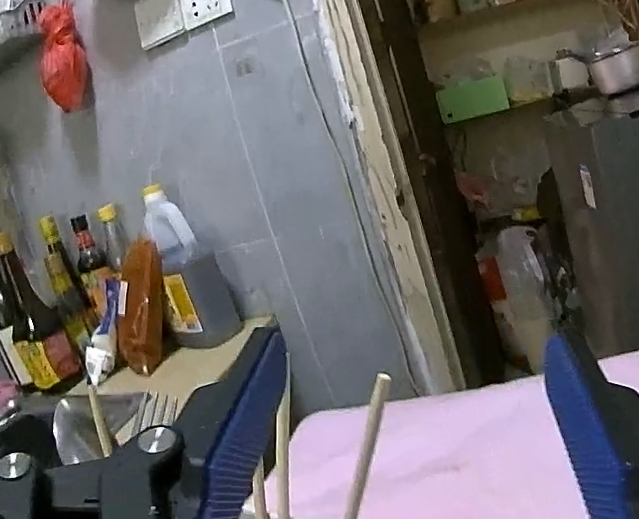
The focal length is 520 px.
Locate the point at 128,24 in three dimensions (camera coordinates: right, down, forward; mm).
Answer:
(-331, -373, 753)

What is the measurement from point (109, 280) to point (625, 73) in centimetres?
128.2

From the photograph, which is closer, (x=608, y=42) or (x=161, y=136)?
(x=161, y=136)

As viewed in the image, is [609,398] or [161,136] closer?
[609,398]

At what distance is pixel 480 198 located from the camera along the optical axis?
1.727 m

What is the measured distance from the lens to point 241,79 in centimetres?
72.6

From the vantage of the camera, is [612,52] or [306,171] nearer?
[306,171]

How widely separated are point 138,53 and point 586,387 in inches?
33.05

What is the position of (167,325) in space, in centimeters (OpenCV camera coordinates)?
(-24.4, 10.7, 79.8)

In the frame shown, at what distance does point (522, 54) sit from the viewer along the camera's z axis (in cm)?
175.8

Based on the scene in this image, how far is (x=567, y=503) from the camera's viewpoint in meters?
0.277

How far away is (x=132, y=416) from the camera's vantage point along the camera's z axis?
1.999ft

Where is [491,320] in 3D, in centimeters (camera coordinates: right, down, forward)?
(54.6, 20.4, 159.9)

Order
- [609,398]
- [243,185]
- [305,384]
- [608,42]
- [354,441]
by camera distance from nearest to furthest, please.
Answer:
[609,398] → [354,441] → [243,185] → [305,384] → [608,42]

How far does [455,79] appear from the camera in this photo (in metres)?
1.771

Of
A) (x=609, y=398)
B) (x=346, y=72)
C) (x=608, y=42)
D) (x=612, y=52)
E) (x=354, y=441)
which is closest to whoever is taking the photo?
(x=609, y=398)

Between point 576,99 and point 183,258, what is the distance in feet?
4.982

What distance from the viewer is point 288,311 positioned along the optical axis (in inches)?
32.41

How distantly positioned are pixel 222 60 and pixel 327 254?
330 millimetres

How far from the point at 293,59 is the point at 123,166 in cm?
35.5

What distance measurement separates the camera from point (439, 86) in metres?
1.734

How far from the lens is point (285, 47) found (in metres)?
0.693

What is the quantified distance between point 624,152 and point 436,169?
2.153ft
